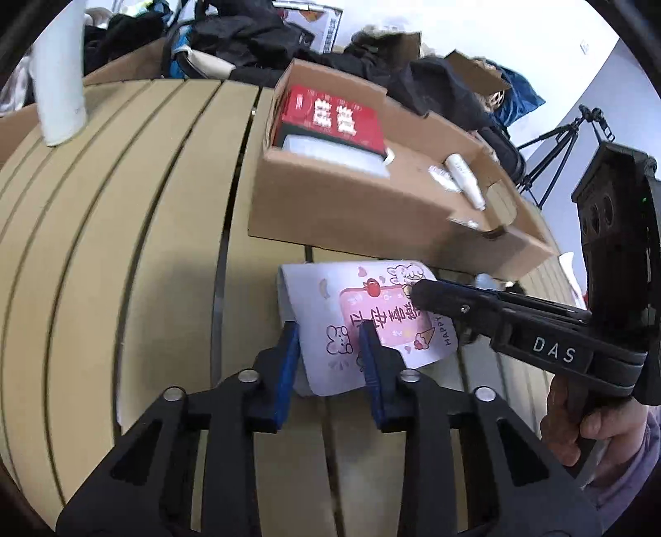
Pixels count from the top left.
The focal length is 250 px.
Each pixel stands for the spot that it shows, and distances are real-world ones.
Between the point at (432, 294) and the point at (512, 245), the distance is 12 cm.
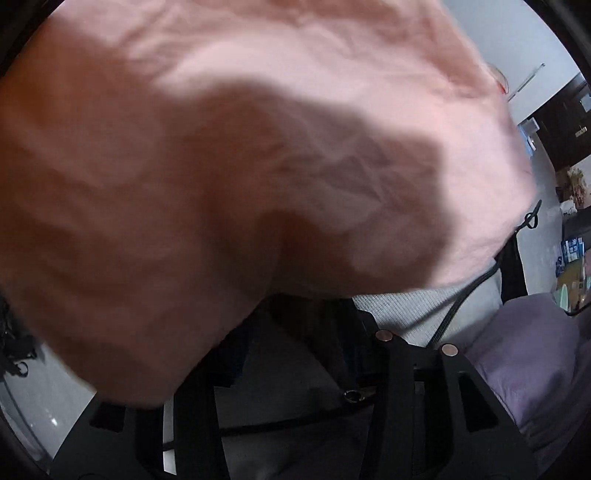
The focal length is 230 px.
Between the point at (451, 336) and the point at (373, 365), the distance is 10 cm.
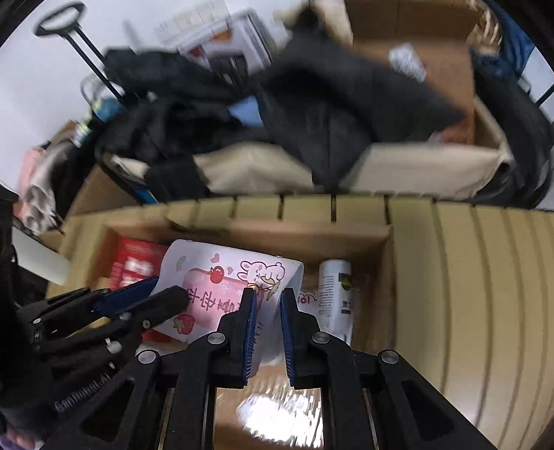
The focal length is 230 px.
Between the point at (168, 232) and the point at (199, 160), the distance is 15 cm.
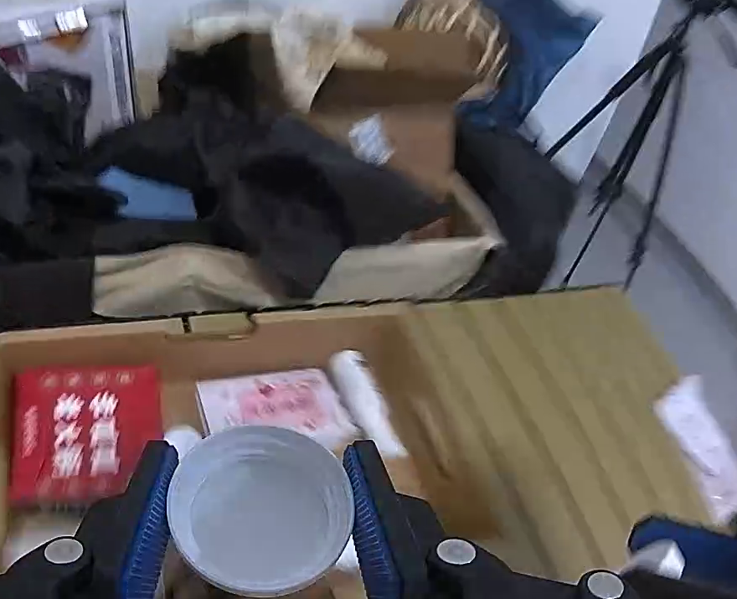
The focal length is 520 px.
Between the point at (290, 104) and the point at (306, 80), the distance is 4 cm.
